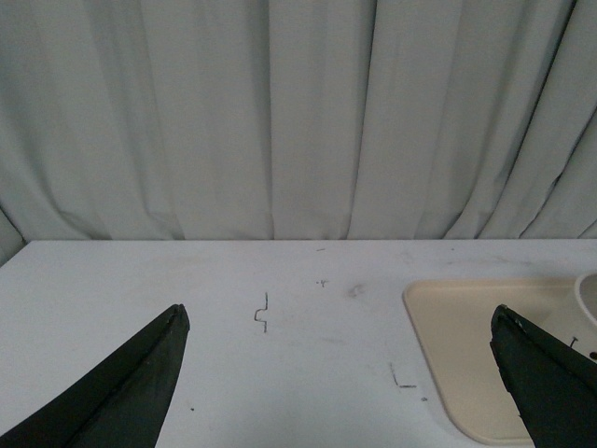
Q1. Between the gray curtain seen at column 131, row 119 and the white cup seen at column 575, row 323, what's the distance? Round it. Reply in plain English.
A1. The distance of the gray curtain seen at column 131, row 119 from the white cup seen at column 575, row 323 is about 54 cm.

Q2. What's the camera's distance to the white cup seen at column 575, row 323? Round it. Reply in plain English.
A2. Looking through the camera, the white cup seen at column 575, row 323 is about 34 cm away.

